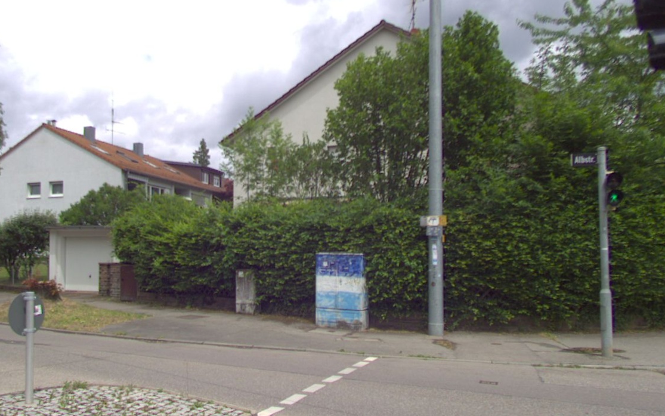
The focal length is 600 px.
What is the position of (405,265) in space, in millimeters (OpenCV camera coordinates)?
(1538, 1222, 13249)

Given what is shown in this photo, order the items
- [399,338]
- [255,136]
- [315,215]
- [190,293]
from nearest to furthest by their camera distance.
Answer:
[399,338]
[315,215]
[190,293]
[255,136]

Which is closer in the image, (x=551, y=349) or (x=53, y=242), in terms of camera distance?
(x=551, y=349)

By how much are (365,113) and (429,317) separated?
553 centimetres

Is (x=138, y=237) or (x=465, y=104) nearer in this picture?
(x=465, y=104)

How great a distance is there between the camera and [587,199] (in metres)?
13.1

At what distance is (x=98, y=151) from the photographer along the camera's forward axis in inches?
1582

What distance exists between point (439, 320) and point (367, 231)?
2387mm

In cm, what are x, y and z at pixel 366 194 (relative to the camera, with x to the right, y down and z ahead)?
(78, -32, 1489)

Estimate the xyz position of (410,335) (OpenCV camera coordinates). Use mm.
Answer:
(1609, 2659, 13048)

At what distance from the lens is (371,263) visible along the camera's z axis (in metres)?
13.5

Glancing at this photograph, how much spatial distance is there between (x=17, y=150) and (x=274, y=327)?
33.2m

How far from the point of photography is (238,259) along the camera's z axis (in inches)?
594

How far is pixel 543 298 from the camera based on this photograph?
42.6 feet

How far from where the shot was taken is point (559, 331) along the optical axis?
519 inches

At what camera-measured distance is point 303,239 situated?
1400 centimetres

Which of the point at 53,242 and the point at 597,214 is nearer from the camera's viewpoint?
the point at 597,214

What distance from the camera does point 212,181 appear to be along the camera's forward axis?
5469cm

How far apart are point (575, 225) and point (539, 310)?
1.85m

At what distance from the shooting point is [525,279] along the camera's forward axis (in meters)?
13.0

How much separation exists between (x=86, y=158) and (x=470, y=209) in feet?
101

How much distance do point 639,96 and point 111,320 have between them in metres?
12.5

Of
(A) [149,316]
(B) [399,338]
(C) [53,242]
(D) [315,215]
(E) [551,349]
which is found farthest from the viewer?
(C) [53,242]
